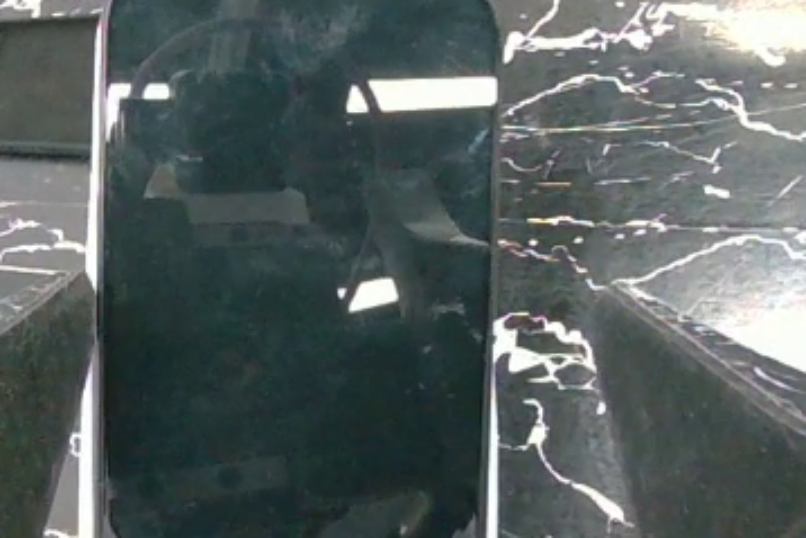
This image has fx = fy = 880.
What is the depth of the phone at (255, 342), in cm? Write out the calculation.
Actual size ~ 6.8 cm
Endpoints: (100, 340), (490, 346)
Size in pixels = sqrt((490 - 100)**2 + (346 - 340)**2) = 390 px
Depth = focal length * actual size / size in pixels = 880 * 6.8 / 390 = 15.3 cm
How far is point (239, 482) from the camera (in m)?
0.150
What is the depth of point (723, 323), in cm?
30.3
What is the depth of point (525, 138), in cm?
35.2
